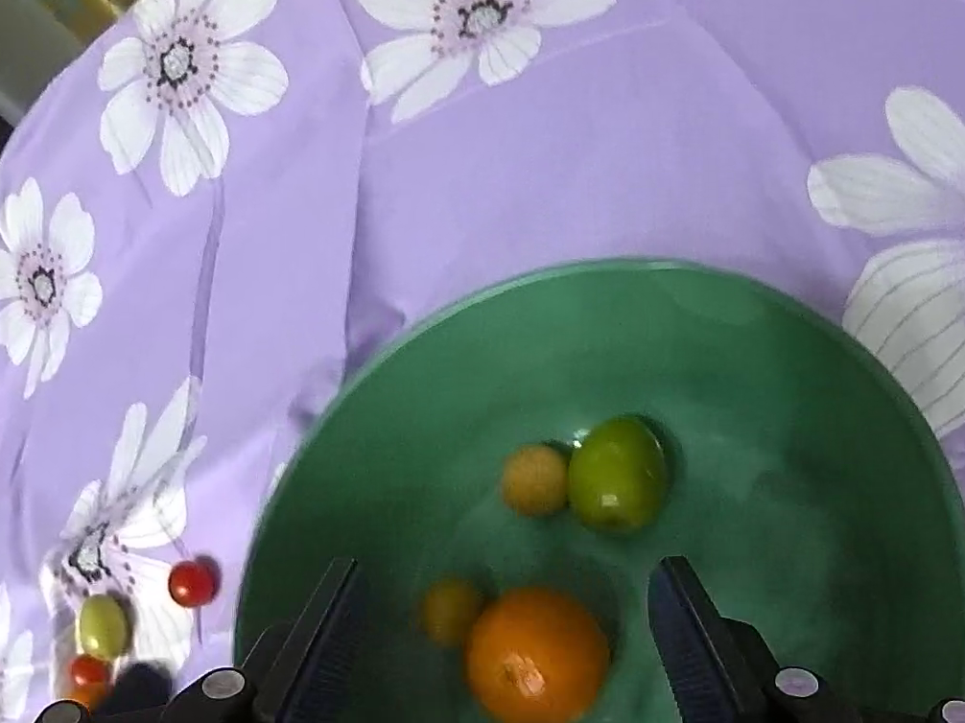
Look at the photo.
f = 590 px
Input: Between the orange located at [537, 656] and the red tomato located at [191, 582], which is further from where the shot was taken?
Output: red tomato
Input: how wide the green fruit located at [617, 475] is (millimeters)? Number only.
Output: 33
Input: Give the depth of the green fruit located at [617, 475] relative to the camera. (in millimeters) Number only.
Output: 188
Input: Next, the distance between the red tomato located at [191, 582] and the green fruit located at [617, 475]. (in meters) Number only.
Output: 0.233
